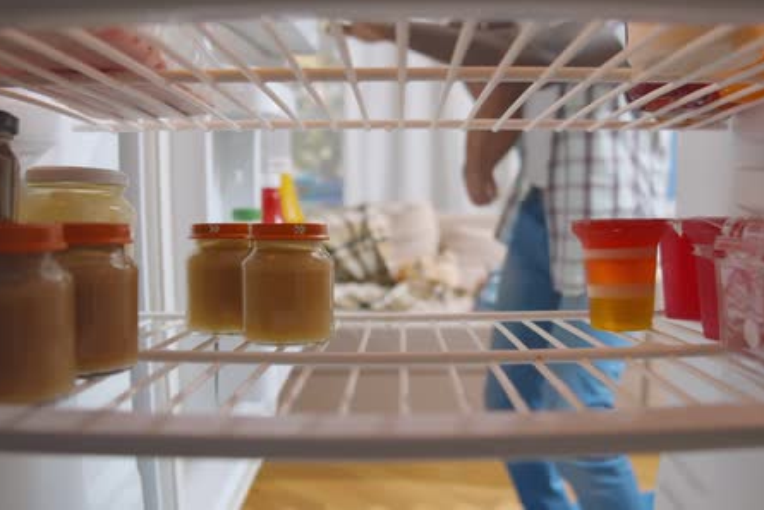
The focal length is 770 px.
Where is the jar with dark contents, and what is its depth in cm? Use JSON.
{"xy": [102, 296], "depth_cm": 38.0}
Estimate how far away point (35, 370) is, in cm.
32.6
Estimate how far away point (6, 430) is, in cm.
29.2
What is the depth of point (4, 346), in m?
0.318
